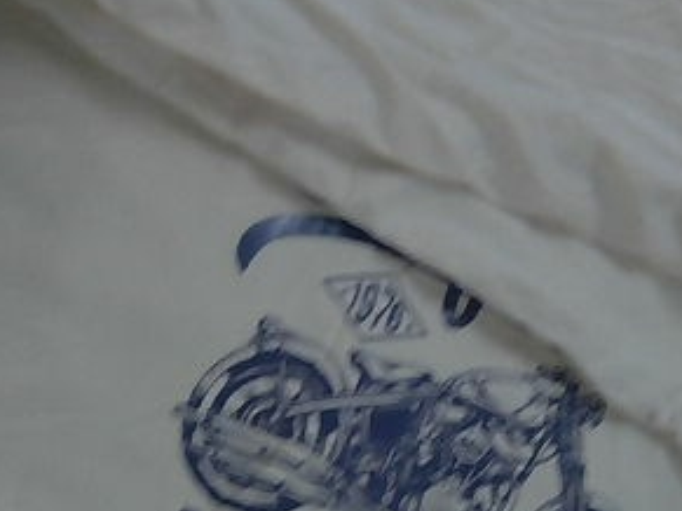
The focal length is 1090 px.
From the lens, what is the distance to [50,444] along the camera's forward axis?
0.898 ft

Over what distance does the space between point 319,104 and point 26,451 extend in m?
0.12

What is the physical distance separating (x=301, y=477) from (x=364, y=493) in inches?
0.88

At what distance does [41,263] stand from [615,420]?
0.20m

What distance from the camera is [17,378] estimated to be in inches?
10.67

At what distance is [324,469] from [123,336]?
7.2cm

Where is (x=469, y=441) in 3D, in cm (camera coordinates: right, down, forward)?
(4.1, 5.9, 34.0)

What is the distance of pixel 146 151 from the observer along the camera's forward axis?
0.29 metres

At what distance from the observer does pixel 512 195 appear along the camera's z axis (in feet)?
1.15

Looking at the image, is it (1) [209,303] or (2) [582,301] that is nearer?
(1) [209,303]

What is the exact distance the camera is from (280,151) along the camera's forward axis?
31.2 cm

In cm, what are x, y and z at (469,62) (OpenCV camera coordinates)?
(4.0, -6.0, 34.7)

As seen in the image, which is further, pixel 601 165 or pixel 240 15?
pixel 601 165

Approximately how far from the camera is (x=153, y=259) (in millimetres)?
292

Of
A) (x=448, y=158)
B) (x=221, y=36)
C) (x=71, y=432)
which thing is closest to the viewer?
(x=71, y=432)

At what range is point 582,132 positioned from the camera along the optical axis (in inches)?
14.52

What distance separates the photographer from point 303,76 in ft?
1.02

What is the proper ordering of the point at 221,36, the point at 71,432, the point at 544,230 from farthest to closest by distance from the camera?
the point at 544,230
the point at 221,36
the point at 71,432

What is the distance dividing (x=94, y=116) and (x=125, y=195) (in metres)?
0.02

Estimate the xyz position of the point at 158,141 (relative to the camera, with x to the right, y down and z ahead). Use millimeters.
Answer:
(-49, -30, 297)

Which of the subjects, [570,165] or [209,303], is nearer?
[209,303]

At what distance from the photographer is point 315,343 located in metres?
0.32

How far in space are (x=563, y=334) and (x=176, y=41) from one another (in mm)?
155
